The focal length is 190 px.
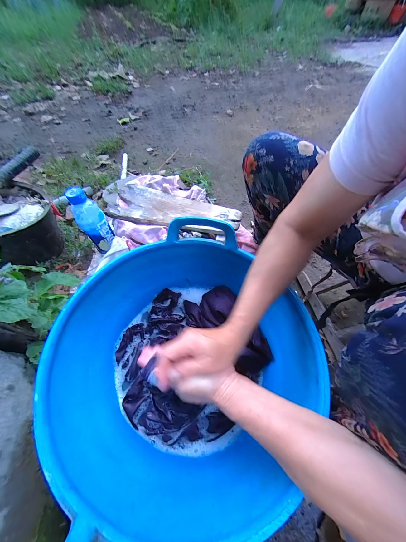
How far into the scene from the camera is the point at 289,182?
1.103 feet

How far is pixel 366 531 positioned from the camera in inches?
5.62

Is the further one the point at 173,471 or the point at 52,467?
the point at 173,471

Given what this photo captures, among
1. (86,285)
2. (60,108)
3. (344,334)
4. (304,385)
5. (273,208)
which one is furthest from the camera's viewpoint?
(60,108)

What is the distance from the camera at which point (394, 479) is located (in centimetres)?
14.9

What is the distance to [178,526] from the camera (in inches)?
8.15

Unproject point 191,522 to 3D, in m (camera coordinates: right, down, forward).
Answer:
(-0.013, 0.276, 0.211)

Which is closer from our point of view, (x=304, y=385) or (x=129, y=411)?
(x=304, y=385)

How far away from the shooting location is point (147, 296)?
0.44m

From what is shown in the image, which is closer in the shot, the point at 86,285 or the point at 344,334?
the point at 86,285

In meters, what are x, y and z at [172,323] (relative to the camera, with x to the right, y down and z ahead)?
(-0.067, 0.116, 0.425)

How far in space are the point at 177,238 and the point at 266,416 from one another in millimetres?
310

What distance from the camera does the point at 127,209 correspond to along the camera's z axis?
23.26 inches

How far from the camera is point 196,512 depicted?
223 millimetres

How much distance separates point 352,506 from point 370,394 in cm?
8.6

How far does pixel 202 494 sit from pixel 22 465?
0.879ft

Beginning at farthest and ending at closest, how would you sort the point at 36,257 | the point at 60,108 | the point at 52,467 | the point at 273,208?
1. the point at 60,108
2. the point at 36,257
3. the point at 273,208
4. the point at 52,467

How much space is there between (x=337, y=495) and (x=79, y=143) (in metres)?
1.64

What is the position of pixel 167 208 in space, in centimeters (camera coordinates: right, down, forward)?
(-11.1, -19.3, 59.4)

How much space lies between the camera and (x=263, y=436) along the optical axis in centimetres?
20.2

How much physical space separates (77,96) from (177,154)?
1.32m

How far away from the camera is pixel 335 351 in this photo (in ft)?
1.63

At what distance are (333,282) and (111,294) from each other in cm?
58.4
